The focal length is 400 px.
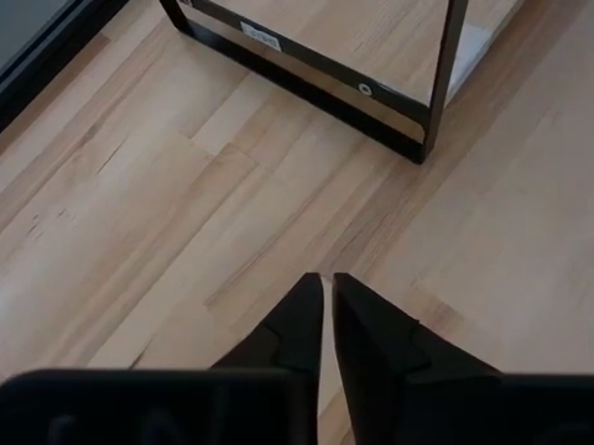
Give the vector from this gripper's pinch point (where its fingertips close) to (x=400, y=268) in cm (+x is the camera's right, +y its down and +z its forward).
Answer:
(4.6, 0.4, 10.2)

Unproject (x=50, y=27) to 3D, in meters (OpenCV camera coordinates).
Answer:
(-0.186, -0.147, 0.298)

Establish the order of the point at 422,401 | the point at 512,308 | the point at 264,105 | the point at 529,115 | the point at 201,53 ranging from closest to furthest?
the point at 422,401 < the point at 512,308 < the point at 529,115 < the point at 264,105 < the point at 201,53

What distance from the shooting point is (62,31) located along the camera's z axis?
297 millimetres

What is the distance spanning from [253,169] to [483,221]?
134mm

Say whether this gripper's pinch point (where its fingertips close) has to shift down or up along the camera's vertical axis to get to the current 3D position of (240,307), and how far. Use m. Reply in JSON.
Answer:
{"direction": "down", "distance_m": 0.027}

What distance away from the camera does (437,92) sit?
168mm

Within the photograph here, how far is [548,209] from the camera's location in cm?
20.8

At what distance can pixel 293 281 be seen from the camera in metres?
0.22

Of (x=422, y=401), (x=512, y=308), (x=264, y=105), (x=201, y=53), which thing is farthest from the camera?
(x=201, y=53)

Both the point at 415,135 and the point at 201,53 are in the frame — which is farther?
the point at 201,53

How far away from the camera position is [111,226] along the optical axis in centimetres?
25.2

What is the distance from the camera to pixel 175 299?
0.23 meters

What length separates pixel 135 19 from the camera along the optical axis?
310 millimetres

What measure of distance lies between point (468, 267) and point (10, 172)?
310 mm

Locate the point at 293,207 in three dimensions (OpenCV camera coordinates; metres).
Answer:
(-0.002, -0.009, 0.234)

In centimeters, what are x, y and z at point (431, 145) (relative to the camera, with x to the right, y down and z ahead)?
(7.2, -4.1, 21.6)

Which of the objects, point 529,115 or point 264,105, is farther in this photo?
point 264,105

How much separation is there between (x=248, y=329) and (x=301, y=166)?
9.9cm

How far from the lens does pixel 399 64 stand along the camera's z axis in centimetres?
19.7

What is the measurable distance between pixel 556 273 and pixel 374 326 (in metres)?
0.17

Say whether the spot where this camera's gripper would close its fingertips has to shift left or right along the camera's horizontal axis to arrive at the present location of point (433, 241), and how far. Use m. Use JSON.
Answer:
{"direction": "right", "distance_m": 0.064}

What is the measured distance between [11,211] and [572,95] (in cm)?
36.0

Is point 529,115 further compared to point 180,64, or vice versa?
point 180,64

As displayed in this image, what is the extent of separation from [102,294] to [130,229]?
0.04m

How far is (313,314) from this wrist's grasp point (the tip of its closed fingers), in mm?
31

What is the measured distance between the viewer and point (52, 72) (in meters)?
0.30
